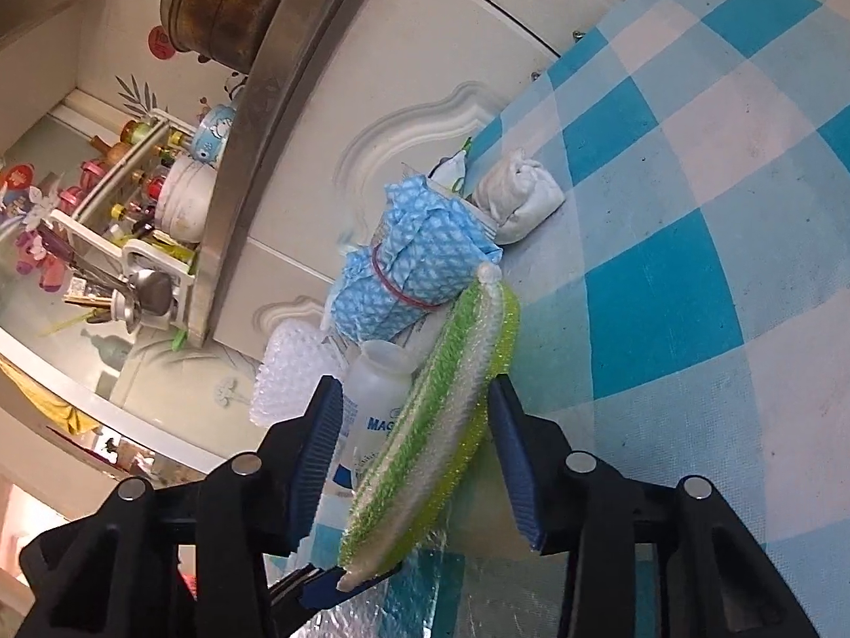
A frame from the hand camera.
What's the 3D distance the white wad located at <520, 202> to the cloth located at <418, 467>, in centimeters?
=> ~12 centimeters
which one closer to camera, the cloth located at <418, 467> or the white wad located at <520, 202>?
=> the cloth
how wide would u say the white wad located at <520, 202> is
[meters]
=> ~0.04 meters
